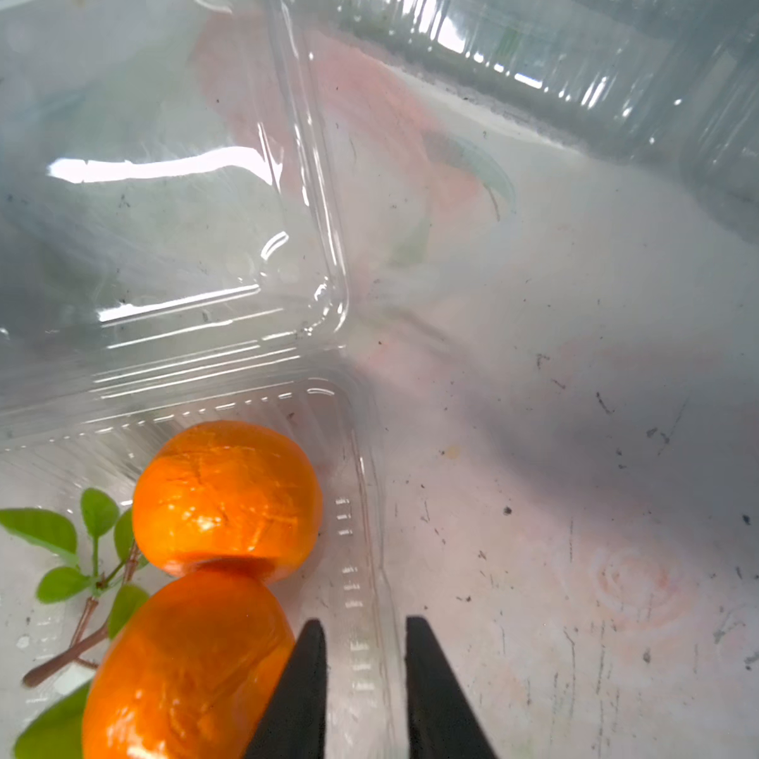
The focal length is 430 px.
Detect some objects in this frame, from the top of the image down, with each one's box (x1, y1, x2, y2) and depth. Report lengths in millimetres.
orange fruit: [133, 421, 323, 581], 139 mm
orange fruit: [82, 567, 295, 759], 114 mm

